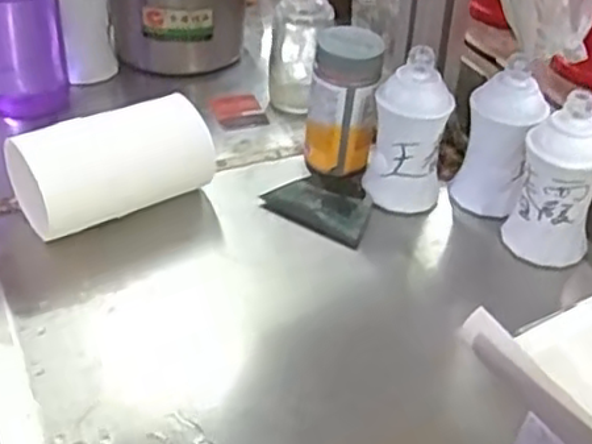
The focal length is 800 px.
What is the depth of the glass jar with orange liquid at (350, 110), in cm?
61.7
